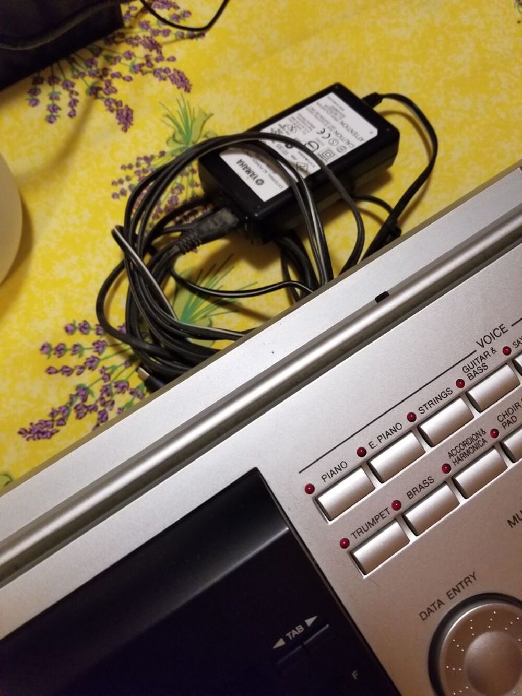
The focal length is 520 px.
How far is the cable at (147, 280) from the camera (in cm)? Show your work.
Endpoints: (96, 319), (424, 113)
Real size ≈ 22.9 cm
Apparent size = √((424 − 96)² + (319 − 113)²) = 387 px
Depth = focal length × real size / apparent size = 520 × 22.9 / 387 = 30.8 cm
